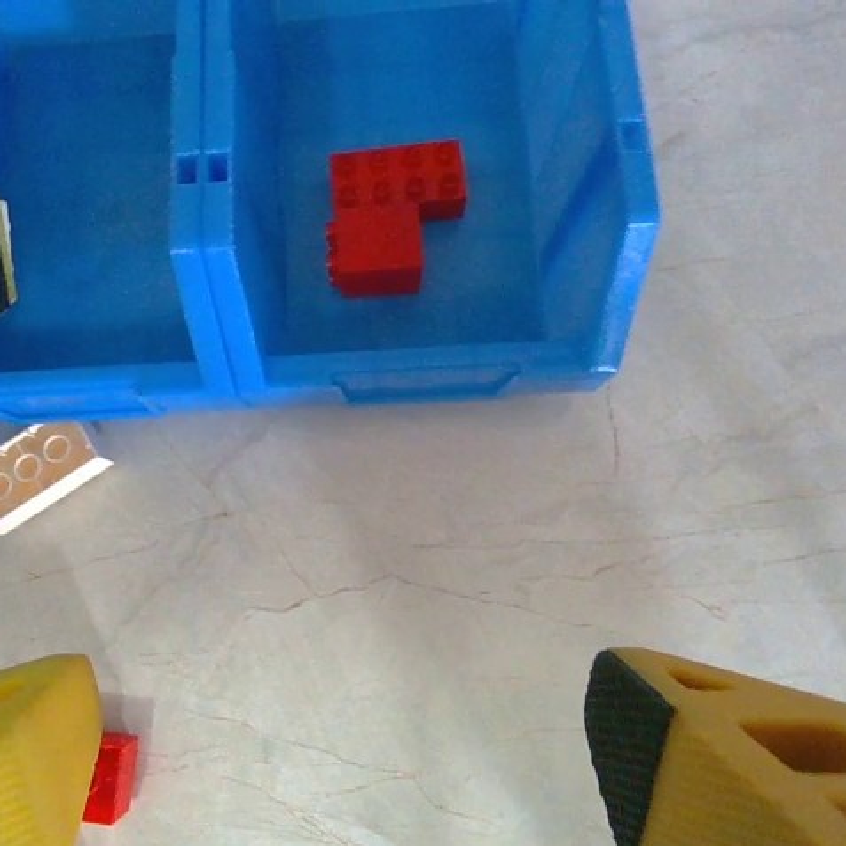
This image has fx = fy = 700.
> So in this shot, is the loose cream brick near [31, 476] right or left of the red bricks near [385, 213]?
left
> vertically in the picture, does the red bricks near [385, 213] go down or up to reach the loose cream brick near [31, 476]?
down
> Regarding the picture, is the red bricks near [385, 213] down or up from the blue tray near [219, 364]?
up
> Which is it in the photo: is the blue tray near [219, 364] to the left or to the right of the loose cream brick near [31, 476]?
right
